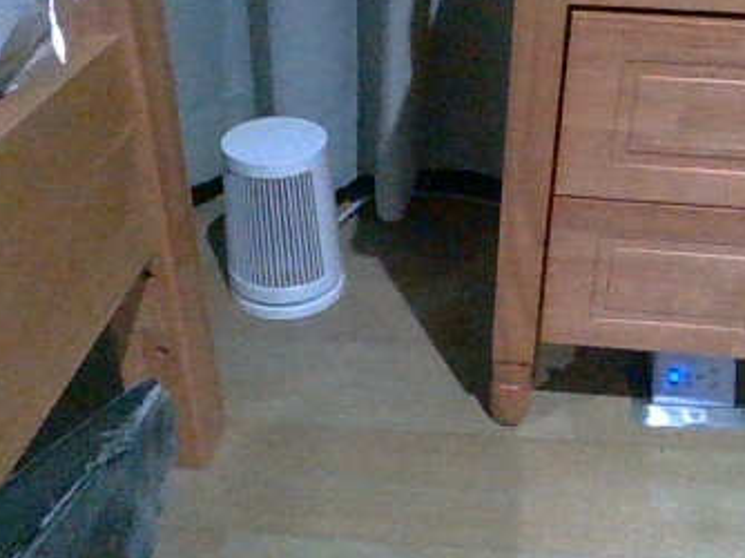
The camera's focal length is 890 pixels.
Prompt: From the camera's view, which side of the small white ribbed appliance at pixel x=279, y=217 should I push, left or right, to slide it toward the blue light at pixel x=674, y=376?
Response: left

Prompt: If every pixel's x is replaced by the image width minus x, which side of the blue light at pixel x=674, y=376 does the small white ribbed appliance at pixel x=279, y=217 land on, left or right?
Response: right

